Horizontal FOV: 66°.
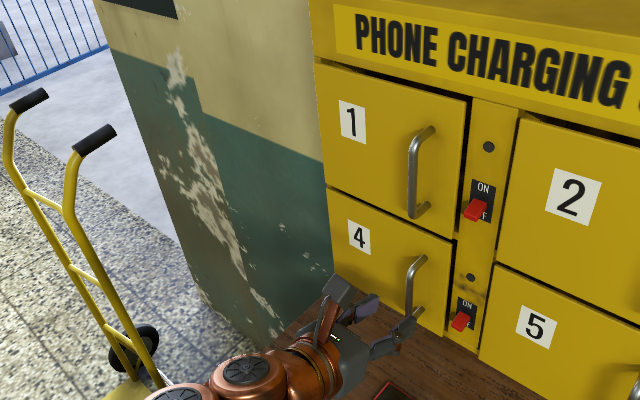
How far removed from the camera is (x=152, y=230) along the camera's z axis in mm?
2596

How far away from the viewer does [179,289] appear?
7.345 ft

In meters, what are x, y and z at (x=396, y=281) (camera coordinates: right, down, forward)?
(0.111, 0.118, 0.710)

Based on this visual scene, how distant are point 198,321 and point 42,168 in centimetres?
187.2

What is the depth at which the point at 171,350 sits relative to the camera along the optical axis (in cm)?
197.6

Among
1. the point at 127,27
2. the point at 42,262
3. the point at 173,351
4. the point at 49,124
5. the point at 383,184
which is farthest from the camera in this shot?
the point at 49,124

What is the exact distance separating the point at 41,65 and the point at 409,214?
5250 millimetres

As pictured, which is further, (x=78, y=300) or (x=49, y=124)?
(x=49, y=124)

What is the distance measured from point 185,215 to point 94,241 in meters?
1.088

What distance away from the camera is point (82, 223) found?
2701 mm

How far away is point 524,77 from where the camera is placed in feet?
1.417

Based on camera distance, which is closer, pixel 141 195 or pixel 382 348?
pixel 382 348

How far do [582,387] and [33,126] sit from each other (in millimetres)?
4089

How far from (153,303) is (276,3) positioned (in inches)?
69.53

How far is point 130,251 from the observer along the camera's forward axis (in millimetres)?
2479

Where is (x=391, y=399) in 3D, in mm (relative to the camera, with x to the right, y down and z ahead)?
(110, 307, 755)

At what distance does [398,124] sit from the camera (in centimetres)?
55.1

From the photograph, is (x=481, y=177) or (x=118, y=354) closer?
(x=481, y=177)

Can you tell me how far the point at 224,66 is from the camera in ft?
3.027

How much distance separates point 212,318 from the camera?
2087mm

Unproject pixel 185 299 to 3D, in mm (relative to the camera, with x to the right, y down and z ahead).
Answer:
(-600, 444, 2187)

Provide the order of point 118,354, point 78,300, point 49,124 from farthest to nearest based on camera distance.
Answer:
point 49,124 > point 78,300 > point 118,354

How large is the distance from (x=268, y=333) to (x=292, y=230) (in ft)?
1.833
